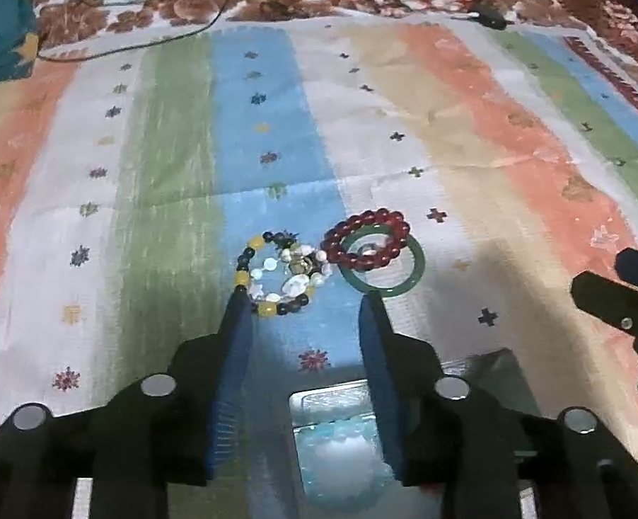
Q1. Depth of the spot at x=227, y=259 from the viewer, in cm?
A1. 36.1 cm

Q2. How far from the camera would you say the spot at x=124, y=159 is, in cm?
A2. 43.0 cm

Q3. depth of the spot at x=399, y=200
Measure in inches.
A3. 16.1 in

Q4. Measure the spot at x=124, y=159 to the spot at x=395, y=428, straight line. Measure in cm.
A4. 43.8 cm

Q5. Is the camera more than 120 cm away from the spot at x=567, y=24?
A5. no

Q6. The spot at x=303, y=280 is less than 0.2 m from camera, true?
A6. no

